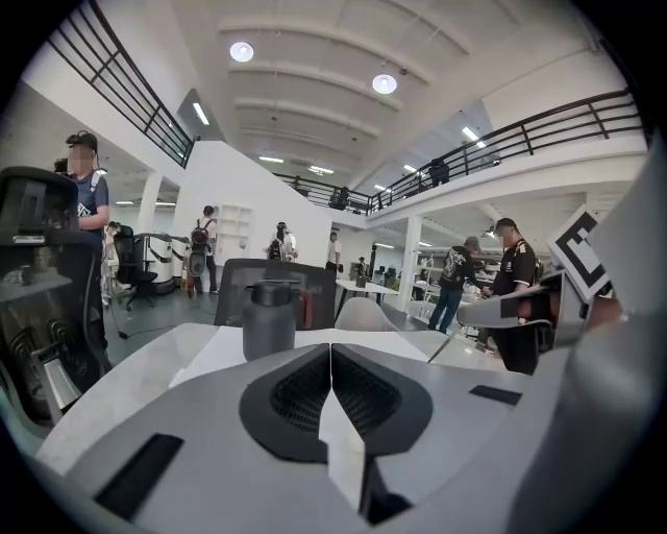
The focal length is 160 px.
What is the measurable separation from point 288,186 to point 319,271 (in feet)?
10.899

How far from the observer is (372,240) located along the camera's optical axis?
5.743 metres

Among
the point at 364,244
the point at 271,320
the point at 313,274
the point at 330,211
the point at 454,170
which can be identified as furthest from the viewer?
the point at 364,244

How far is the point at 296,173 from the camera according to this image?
637.4cm

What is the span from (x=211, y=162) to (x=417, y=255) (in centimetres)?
514.9

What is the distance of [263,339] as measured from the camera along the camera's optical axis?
0.307 meters

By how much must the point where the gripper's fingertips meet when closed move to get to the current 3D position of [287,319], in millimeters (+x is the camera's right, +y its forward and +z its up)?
(-108, 231, -62)

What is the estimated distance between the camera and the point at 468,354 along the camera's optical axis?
1.492ft

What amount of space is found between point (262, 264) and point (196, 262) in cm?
267.5

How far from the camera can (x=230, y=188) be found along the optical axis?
2.855m

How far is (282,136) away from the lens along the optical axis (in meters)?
4.903

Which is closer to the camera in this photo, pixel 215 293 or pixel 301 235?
pixel 215 293

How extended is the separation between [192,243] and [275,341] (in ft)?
9.809

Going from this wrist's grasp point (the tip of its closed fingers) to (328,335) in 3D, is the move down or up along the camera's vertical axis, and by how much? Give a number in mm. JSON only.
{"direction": "down", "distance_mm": 190}

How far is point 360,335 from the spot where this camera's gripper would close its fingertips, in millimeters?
523

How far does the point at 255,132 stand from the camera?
468.1 cm

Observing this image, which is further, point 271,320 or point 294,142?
point 294,142

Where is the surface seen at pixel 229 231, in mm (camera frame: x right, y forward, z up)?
(-2152, 2964, 803)

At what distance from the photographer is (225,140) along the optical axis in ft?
12.943

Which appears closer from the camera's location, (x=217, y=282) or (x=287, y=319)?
(x=287, y=319)

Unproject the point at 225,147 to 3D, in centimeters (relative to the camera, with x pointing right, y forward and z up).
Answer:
(-244.9, 270.4, 282.0)

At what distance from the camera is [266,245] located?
3.249 metres

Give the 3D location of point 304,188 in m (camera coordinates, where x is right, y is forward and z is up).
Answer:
(-0.880, 4.893, 2.699)

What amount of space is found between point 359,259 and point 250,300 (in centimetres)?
549.9

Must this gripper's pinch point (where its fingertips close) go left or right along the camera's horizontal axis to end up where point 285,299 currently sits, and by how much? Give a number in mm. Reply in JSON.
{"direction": "left", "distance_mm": 112}

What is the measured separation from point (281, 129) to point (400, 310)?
718.9 centimetres

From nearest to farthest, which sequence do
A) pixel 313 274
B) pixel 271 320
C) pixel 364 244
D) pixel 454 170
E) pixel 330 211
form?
pixel 271 320 → pixel 313 274 → pixel 454 170 → pixel 330 211 → pixel 364 244
